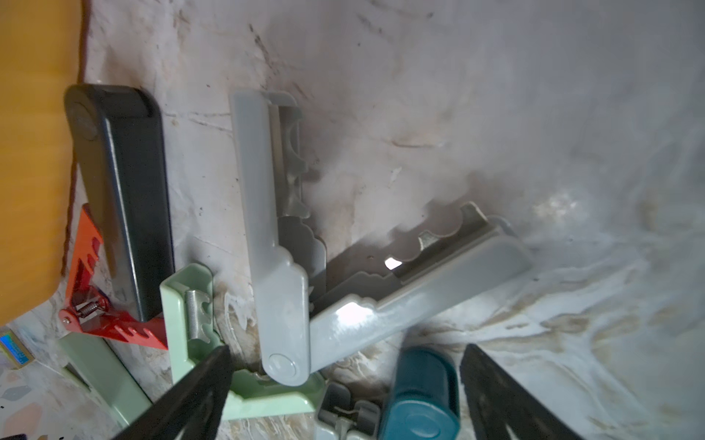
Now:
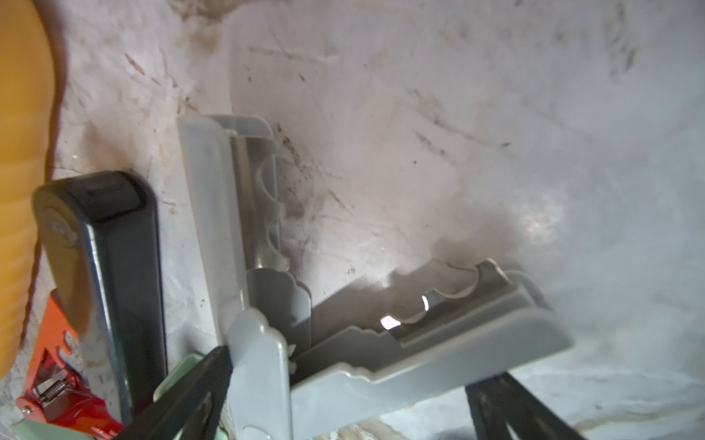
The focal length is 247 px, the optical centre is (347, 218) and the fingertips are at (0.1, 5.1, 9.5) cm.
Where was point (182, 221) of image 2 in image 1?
[182, 131]
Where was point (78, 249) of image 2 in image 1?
[98, 141]
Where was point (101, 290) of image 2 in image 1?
[118, 186]
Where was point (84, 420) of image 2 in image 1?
[113, 330]
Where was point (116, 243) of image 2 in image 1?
[128, 140]
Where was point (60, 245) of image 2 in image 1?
[85, 139]
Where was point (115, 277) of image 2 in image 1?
[129, 175]
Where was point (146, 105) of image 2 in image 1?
[150, 23]
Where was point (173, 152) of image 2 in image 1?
[172, 65]
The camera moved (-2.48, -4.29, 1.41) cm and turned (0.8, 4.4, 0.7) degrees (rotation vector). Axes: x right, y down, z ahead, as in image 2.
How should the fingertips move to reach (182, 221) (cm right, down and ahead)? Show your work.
In image 1: (182, 131)
Lens distortion: small
With the camera's turn undone = (182, 131) rotated by (-0.8, -4.4, -0.7) degrees = (153, 132)
Shift in y = 132 - 221 = -89 px
Pixels from centre = 132 - 218 = -86 px
Depth = (focal length · move down - pixels from centre · move ahead) / shift = (247 · (-4.29) - (-86) · 1.41) / (-89) = (-1059.63 - (-121.26)) / (-89) = -938.37 / (-89) = 10.5 cm
Right of the camera = (x - centre x) · depth / focal length = (182 - 347) · 10.5 / 247 = -7.0 cm
Down from the camera = (y - centre y) · depth / focal length = (221 - 218) · 10.5 / 247 = 0.1 cm
From the fingertips = (right, down, depth) - fingertips = (-7.0, 0.1, 10.5) - (0.1, 5.1, 9.5) = (-7.1, -5.0, 1.0) cm
If I closed now, would that point be between the fingertips? no
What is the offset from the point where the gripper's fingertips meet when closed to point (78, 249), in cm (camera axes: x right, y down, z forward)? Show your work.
In image 1: (98, 141)
Lens distortion: small
With the camera's turn undone = (98, 141) rotated by (-0.8, -4.4, -0.7) degrees = (57, 142)
Shift in y = 142 - 249 = -107 px
Pixels from centre = 142 - 218 = -76 px
Depth = (focal length · move down - pixels from centre · move ahead) / shift = (247 · (-4.29) - (-76) · 1.41) / (-107) = (-1059.63 - (-107.16)) / (-107) = -952.47 / (-107) = 8.9 cm
Right of the camera ≈ -9.8 cm
Down from the camera ≈ 1.0 cm
From the fingertips = (right, down, depth) - fingertips = (-9.8, 1.0, 8.9) - (0.1, 5.1, 9.5) = (-9.9, -4.1, -0.6) cm
If I closed now, would that point be between the fingertips? no
